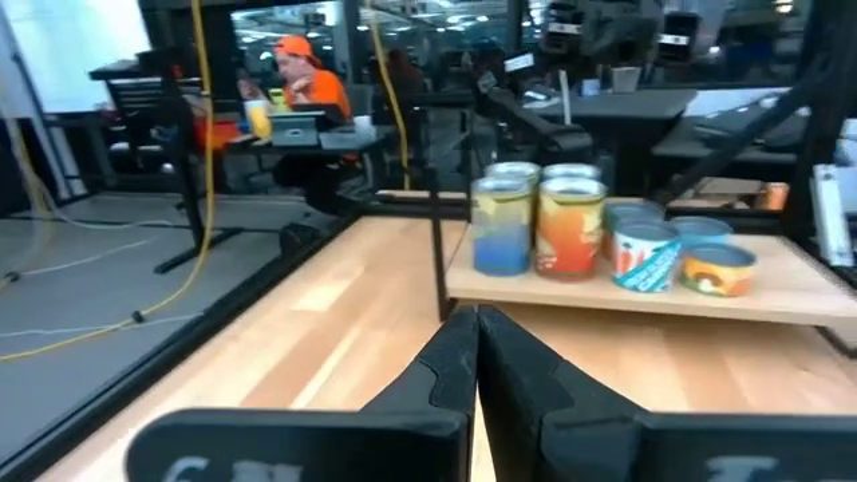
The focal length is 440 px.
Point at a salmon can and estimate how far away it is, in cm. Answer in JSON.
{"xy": [569, 196], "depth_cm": 43.7}
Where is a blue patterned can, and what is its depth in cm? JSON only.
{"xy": [647, 243], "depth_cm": 42.5}
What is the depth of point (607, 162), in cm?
108.9
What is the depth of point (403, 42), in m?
3.332
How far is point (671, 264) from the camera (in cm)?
43.5
